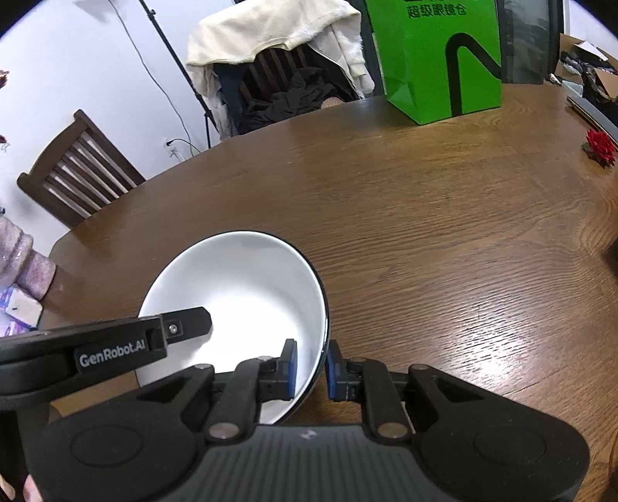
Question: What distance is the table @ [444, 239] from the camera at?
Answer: 22.4 centimeters or so.

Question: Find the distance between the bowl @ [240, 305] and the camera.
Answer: Close to 16.9 centimeters.

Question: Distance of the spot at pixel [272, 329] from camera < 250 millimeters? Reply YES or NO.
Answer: YES

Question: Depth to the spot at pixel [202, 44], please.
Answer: About 72.9 centimeters.

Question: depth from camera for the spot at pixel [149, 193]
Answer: I'd estimate 44.7 centimeters.

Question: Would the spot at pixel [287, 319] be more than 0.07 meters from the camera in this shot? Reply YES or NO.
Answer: YES

